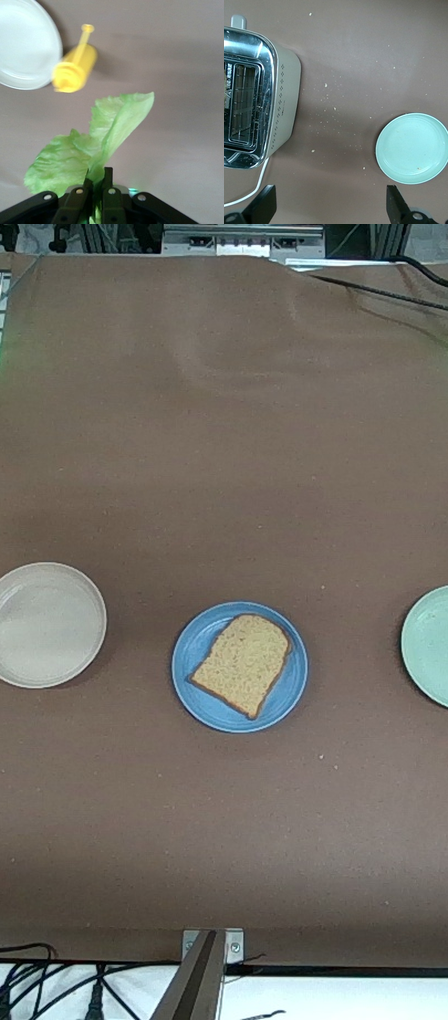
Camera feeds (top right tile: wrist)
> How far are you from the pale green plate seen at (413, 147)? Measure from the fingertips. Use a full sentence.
The pale green plate seen at (413, 147) lies roughly 405 millimeters from the fingertips.
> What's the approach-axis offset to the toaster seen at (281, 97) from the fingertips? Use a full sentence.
The along-axis distance from the fingertips to the toaster seen at (281, 97) works out to 203 millimeters.
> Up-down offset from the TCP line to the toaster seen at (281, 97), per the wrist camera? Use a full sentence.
In the tool frame, the up-or-down offset from the tool line to the toaster seen at (281, 97) is 85 millimeters up.
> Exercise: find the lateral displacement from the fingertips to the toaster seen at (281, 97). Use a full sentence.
The side-to-side move that centers the gripper on the toaster seen at (281, 97) is 109 millimeters left.
